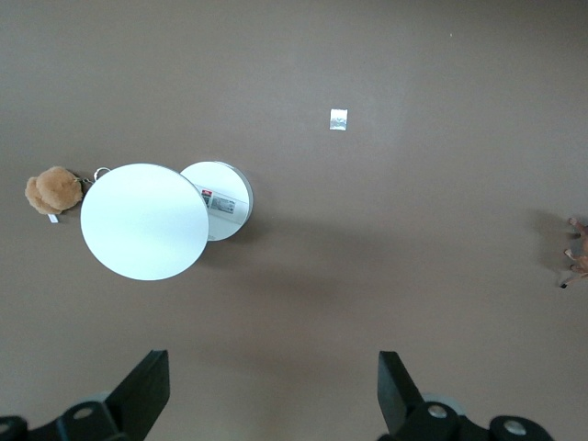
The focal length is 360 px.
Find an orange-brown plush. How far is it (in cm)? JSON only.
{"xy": [53, 192], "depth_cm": 52.3}
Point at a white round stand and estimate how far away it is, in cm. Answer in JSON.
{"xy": [223, 187], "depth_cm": 51.7}
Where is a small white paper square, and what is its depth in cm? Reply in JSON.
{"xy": [337, 114], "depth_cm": 52.2}
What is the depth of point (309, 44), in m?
0.505
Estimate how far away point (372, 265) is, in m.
0.564
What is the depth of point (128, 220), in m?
0.338
